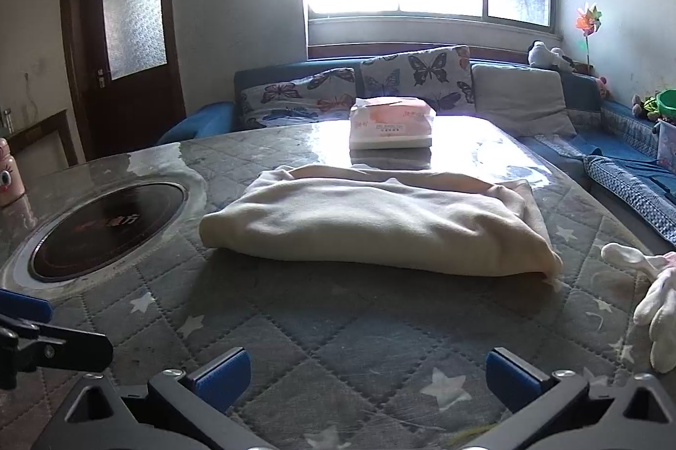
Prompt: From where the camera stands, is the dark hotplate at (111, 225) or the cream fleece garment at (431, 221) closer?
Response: Weighing the dark hotplate at (111, 225) against the cream fleece garment at (431, 221) for camera distance, the nearer is the cream fleece garment.

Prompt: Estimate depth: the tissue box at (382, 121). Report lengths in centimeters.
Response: The distance from the camera to the tissue box at (382, 121) is 48.3 cm.

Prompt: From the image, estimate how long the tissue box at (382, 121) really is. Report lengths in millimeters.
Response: The longest side of the tissue box at (382, 121) is approximately 114 mm.

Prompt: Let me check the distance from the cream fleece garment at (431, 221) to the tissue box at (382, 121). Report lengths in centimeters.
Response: The distance of the cream fleece garment at (431, 221) from the tissue box at (382, 121) is about 27.5 cm.

